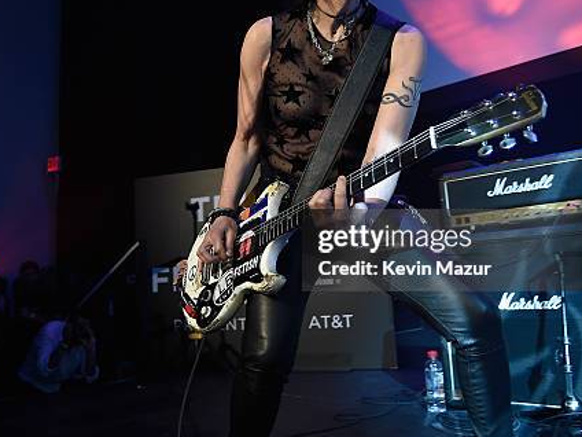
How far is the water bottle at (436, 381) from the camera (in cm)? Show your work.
Endpoints: (432, 349), (435, 413)
Actual span ≈ 36.9 cm
Apparent span = √((435 - 432)² + (413 - 349)²) = 64 px
Focal length ≈ 640 px
Depth = focal length · actual span / apparent span = 640 · 36.9 / 64 = 369.0 cm
